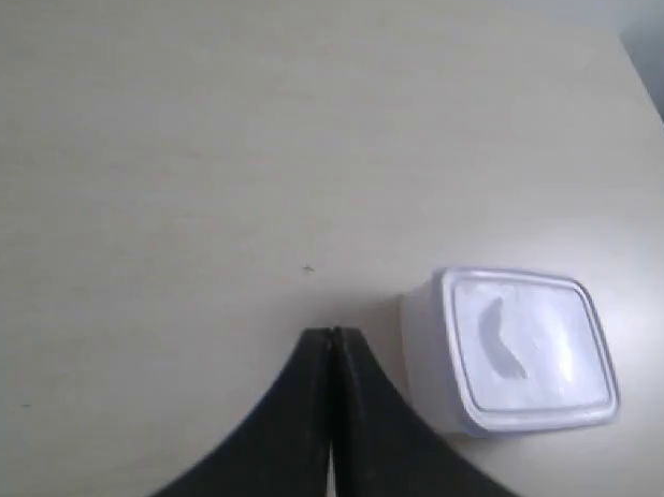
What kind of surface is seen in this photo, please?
A light brown tabletop
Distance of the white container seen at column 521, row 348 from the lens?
418 millimetres, roughly.
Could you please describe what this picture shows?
A white container with a lid sits on a plain light brown table, with dark gripper fingers visible at the bottom edge.
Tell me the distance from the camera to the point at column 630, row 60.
Around 927 millimetres.
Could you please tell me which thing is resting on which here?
The white container is on the table.
